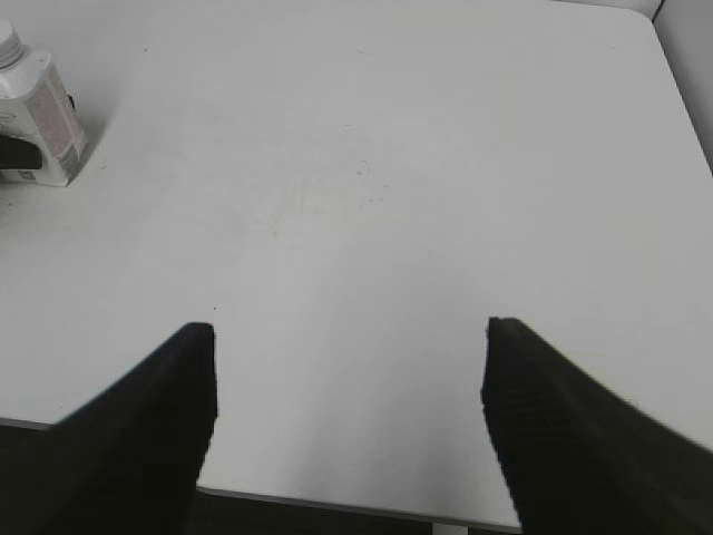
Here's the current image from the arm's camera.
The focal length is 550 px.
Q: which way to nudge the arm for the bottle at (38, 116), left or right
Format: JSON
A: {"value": "left"}
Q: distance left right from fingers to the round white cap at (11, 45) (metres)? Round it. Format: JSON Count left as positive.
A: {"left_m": 0.22}
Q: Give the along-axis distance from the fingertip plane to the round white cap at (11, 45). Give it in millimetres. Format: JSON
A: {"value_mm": 290}
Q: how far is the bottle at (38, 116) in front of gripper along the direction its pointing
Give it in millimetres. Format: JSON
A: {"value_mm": 290}
